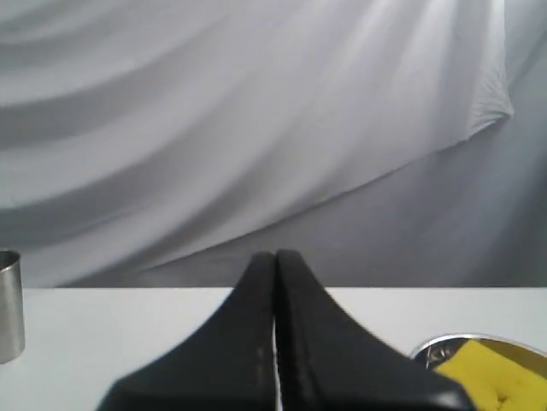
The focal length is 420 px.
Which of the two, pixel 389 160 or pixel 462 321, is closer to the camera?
pixel 462 321

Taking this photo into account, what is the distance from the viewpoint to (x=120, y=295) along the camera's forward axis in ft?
2.519

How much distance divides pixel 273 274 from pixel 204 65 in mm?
1047

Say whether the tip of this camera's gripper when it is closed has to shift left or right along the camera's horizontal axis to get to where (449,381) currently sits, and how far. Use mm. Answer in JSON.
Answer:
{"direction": "right", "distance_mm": 22}

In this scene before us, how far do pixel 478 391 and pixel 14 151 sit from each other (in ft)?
3.810

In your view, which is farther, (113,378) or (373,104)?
(373,104)

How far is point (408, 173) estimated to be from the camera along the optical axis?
1.184 metres

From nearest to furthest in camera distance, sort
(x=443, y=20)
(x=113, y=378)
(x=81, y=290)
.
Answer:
1. (x=113, y=378)
2. (x=81, y=290)
3. (x=443, y=20)

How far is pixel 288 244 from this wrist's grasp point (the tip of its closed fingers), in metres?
1.129

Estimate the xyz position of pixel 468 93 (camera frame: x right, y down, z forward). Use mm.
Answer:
(518, -244, 1118)

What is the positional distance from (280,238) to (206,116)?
40.9 centimetres

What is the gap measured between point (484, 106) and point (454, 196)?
25.6cm

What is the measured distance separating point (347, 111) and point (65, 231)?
2.809 feet

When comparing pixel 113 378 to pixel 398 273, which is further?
pixel 398 273

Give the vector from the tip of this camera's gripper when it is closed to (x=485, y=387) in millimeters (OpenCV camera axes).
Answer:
(247, 202, 377)

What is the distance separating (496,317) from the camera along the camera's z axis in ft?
2.251

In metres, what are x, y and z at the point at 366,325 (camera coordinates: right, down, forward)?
(0.149, 0.220, 0.670)

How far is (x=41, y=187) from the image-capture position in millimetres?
1156

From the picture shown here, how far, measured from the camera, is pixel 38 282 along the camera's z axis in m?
1.249

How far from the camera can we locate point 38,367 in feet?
1.958

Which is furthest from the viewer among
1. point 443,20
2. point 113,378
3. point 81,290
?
point 443,20

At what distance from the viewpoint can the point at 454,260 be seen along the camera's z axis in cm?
124.7

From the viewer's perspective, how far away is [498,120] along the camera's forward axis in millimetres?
1141

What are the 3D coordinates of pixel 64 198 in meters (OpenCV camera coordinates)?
(-0.572, 0.032, 1.170)

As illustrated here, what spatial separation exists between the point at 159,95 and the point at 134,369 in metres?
0.713

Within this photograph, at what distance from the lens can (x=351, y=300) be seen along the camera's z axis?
0.739m

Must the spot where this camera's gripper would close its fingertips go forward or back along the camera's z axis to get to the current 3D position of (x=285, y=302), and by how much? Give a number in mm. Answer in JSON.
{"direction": "back", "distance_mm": 29}
